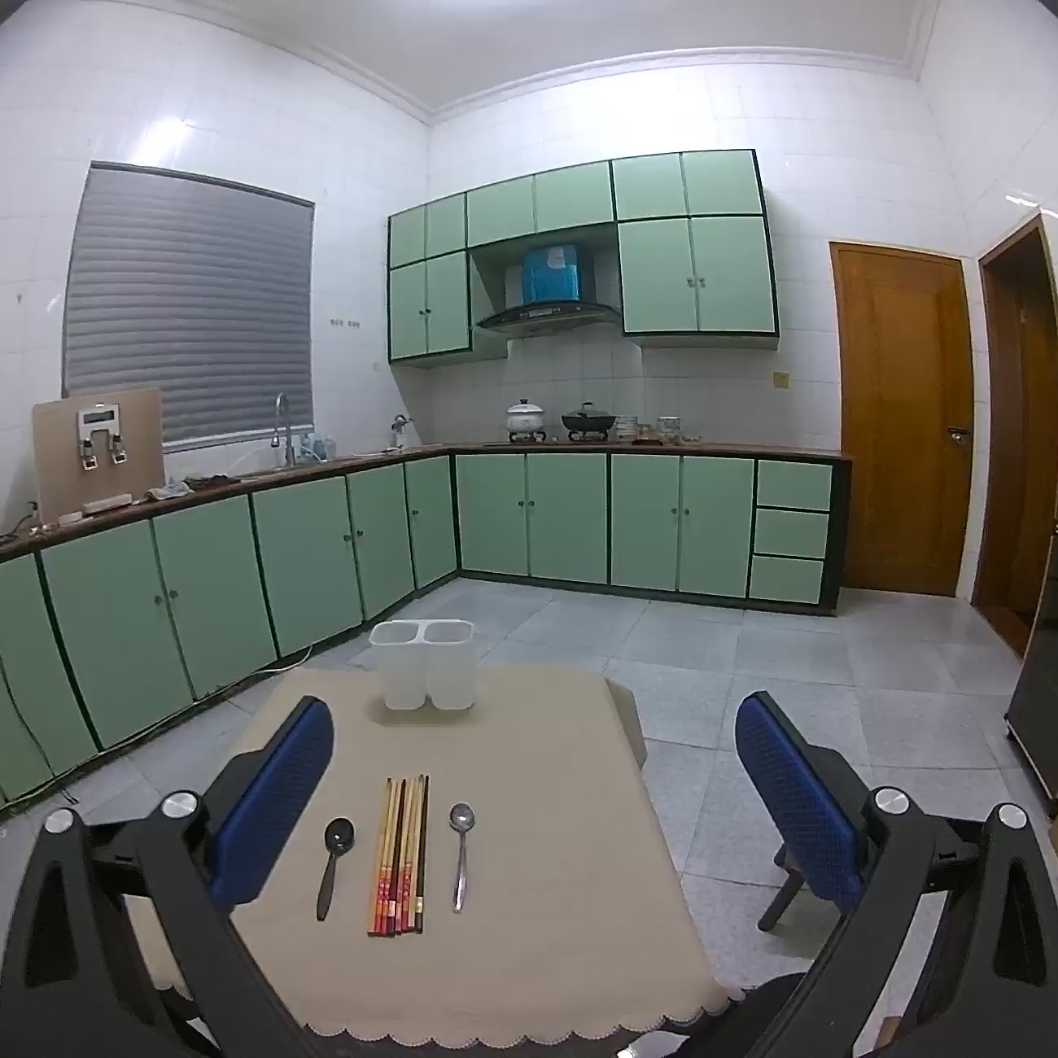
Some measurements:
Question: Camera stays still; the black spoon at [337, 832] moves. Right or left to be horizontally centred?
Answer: Right

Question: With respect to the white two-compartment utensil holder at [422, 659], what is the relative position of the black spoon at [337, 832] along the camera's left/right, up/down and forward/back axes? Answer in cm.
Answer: Left by 5.6 cm, down by 15.5 cm and back by 24.1 cm

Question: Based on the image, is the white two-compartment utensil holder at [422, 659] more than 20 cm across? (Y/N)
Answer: N

